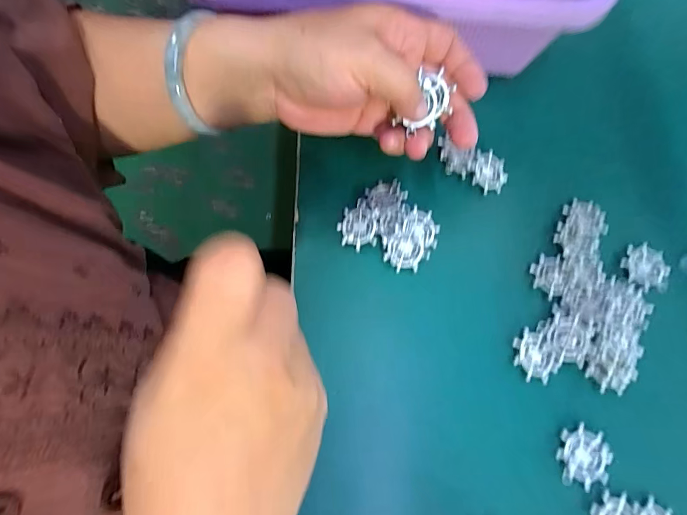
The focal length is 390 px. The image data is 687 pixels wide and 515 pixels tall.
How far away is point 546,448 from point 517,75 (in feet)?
0.953

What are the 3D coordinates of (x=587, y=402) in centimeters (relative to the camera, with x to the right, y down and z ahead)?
(15.7, 9.3, 24.9)

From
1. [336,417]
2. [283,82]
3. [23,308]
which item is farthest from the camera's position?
[336,417]

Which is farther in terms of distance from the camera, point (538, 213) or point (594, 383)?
point (538, 213)

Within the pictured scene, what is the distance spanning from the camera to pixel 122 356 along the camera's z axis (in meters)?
0.179

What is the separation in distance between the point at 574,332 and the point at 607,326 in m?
0.022

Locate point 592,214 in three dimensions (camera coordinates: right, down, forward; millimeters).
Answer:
(191, -33, 296)

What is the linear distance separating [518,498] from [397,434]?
78 millimetres

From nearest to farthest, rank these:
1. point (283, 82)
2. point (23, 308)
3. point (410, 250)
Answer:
1. point (23, 308)
2. point (283, 82)
3. point (410, 250)

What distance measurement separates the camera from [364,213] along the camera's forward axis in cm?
28.2

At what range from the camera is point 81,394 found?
0.505ft

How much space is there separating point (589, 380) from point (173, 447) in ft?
0.827

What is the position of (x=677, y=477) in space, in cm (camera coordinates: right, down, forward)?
(20.5, 13.5, 23.7)

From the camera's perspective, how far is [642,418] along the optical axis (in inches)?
9.76

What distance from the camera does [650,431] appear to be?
9.67 inches

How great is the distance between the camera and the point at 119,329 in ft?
0.598

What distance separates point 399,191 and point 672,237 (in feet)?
0.698

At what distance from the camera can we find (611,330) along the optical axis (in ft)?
0.841

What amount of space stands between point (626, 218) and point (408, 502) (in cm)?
26.3

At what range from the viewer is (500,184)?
30.4cm

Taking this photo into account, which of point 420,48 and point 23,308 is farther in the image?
point 420,48

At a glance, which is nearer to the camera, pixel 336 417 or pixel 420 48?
pixel 420 48

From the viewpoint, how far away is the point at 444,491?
230mm
